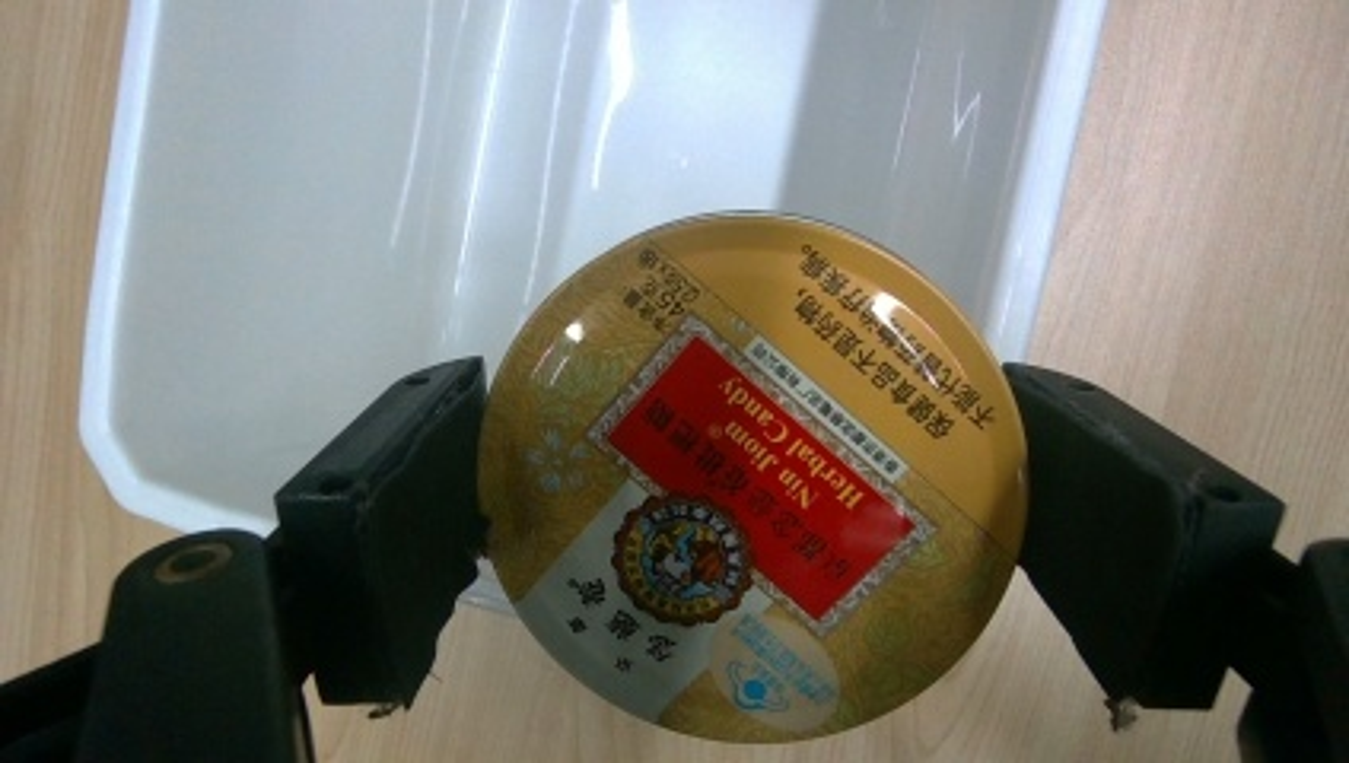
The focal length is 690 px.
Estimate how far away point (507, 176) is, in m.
0.258
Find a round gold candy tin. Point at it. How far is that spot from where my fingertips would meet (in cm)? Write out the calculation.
Where the fingertips would meet: pixel (735, 394), depth ≈ 11.2 cm
Round gold candy tin: pixel (752, 453), depth ≈ 8.3 cm
Forward = object depth − fingertip depth = 8.3 − 11.2 = -2.9 cm
Right of the fingertips ≈ 0.0 cm
Down from the fingertips ≈ 0.7 cm
Total distance = √(forward² + right² + down²) = √((-2.9)² + 0.0² + 0.7²) = 3.0 cm
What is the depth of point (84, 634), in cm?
30.0
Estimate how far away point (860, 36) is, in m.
0.236
